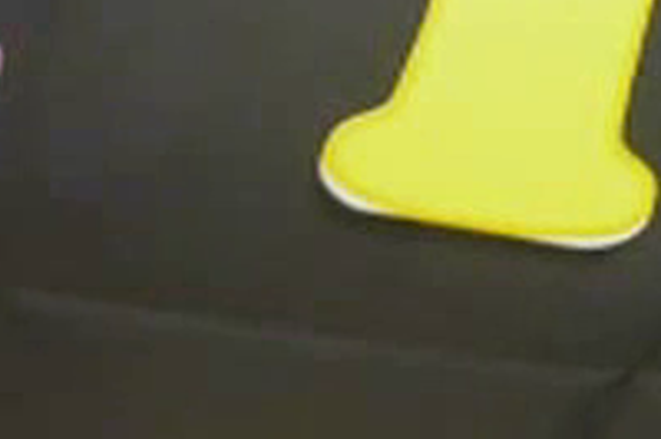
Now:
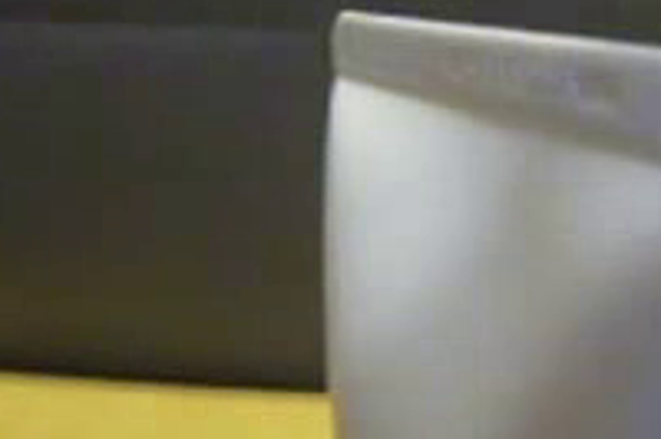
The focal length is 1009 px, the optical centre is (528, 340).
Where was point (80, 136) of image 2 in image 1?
out of view
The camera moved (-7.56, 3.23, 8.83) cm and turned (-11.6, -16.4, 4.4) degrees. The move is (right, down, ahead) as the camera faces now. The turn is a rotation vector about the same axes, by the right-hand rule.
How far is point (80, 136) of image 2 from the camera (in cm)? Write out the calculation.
Match in image 1: out of view, so can't triangulate
Estimated depth: about 40.9 cm
